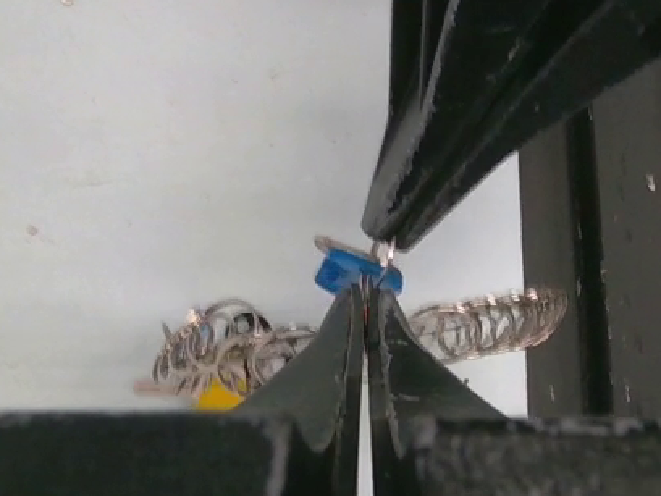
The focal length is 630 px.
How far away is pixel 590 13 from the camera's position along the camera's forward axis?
98 millimetres

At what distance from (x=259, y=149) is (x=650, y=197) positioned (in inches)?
8.33

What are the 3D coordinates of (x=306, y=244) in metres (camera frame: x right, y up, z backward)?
(-0.012, 0.002, -0.322)

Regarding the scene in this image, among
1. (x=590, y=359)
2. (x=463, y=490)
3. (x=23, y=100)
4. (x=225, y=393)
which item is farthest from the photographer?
(x=23, y=100)

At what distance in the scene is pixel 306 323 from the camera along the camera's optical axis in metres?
0.313

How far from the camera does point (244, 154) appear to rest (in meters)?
0.333

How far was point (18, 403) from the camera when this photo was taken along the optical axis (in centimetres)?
30.3

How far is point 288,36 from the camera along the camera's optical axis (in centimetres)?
34.9

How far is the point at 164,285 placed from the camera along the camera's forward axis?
0.316 meters

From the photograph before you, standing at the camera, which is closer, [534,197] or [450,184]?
[450,184]

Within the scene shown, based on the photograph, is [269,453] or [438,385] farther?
[438,385]

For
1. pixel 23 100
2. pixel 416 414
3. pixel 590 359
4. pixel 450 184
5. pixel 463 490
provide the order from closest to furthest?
pixel 463 490 → pixel 416 414 → pixel 450 184 → pixel 590 359 → pixel 23 100

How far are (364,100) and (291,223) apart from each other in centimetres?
7.9

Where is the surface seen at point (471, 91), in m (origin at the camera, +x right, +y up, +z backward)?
(0.026, 0.029, -0.115)

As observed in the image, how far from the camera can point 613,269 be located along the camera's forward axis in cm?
32.1

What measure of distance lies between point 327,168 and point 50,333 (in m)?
0.157

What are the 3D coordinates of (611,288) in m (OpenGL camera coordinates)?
(0.146, -0.021, -0.318)

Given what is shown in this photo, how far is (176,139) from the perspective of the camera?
334 mm

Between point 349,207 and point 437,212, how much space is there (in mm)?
189

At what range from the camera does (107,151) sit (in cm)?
33.2

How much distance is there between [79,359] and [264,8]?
0.208 m

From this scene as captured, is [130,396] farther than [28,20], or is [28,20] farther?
[28,20]

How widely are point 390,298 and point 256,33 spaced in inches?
9.87
